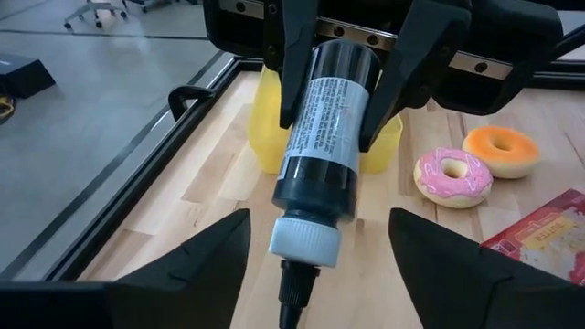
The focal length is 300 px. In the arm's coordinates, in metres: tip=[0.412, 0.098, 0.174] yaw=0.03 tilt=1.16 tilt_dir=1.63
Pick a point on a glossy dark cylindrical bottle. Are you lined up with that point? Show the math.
Glossy dark cylindrical bottle: at (322, 137)
Where the gripper would land if lowered straight down: (322, 218)
Gap right in the image ≈ 0.002 m
Gap up in the image ≈ 0.024 m
Image right, in the arm's axes = (cos(yaw), sin(yaw)) = (cos(0.03), sin(0.03)) = (1.000, 0.030)
Image up, in the arm's axes = (-sin(yaw), cos(yaw)) = (-0.030, 1.000)
Move = gap right × image right + gap up × image up = 0.002 × (1.000, 0.030) + 0.024 × (-0.030, 1.000) = (0.001, 0.024) m
Goal = tip + move = (0.412, 0.098) + (0.001, 0.024) = (0.413, 0.122) m
Distance to move = √(0.001² + 0.024²) = 0.024 m
Lined up (within 0.02 m)? 0.024 ≥ 0.02, so no
